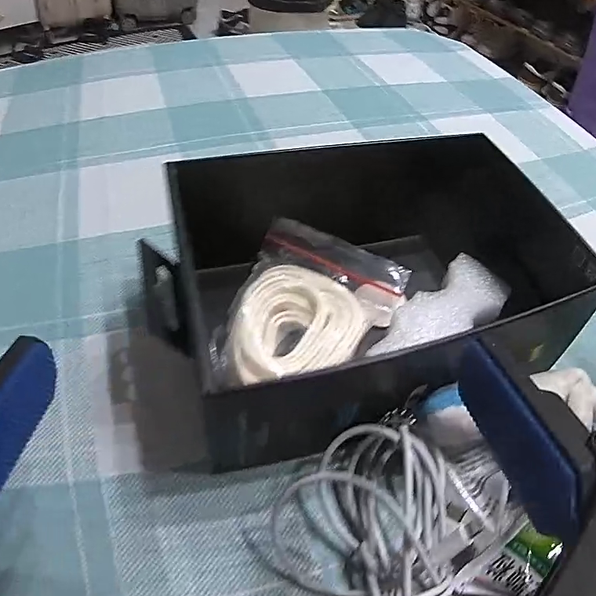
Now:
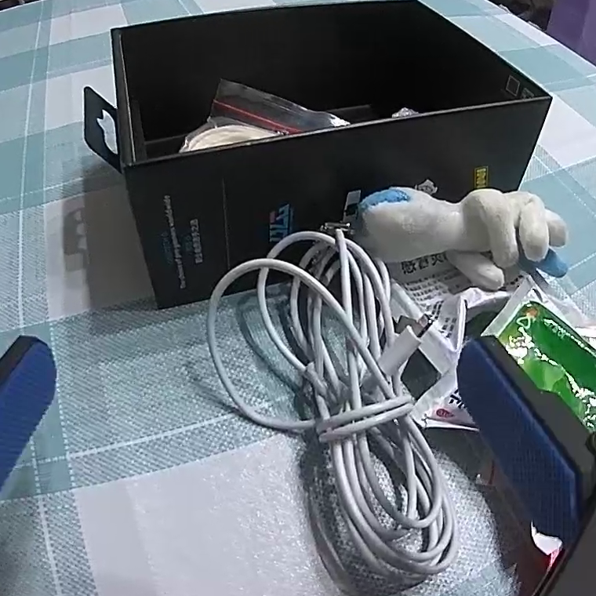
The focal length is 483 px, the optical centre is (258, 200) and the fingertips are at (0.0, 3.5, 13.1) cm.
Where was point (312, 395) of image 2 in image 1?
[362, 567]
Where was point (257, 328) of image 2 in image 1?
[312, 500]
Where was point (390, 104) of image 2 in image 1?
[447, 243]
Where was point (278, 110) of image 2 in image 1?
[335, 251]
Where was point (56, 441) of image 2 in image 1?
out of view
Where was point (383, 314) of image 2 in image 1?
[437, 503]
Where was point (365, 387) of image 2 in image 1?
[415, 573]
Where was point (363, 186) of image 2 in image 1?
[428, 379]
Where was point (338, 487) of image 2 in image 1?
out of view
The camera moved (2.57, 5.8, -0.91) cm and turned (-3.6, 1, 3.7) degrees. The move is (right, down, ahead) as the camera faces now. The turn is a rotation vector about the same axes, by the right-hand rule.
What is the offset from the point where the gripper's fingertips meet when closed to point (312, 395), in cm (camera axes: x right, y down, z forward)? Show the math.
In image 1: (362, 567)
Lens distortion: too large to triangulate
Estimated depth ≈ 16.3 cm
Right of the camera ≈ 1.9 cm
Down from the camera ≈ 7.0 cm
Offset = (right, down, depth) - fingertips = (1.9, 7.0, 16.3) - (0.0, 3.5, 13.1) = (1.9, 3.5, 3.2) cm
Between the fingers? no
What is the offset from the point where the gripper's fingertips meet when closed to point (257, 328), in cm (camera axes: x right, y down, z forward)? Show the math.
In image 1: (312, 500)
Lens distortion: too large to triangulate
Estimated depth ≈ 18.5 cm
Right of the camera ≈ 0.0 cm
Down from the camera ≈ 5.1 cm
Offset = (right, down, depth) - fingertips = (0.0, 5.1, 18.5) - (0.0, 3.5, 13.1) = (0.0, 1.6, 5.4) cm
Between the fingers? no
